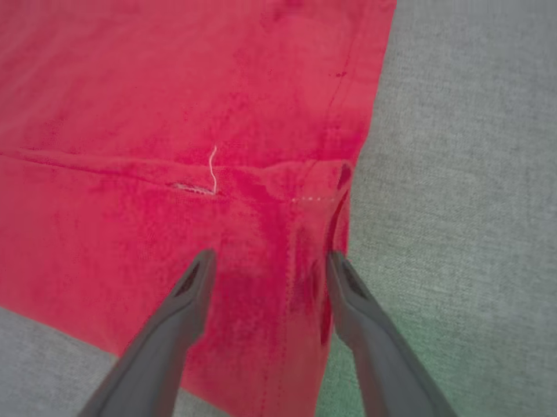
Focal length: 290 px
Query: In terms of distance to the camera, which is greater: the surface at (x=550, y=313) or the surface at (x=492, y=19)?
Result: surface at (x=492, y=19)
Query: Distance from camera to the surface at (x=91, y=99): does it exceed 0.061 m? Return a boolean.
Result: true
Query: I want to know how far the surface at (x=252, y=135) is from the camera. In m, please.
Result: 0.134
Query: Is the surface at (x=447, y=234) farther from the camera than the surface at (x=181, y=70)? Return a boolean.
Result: false
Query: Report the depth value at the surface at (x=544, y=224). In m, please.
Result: 0.120
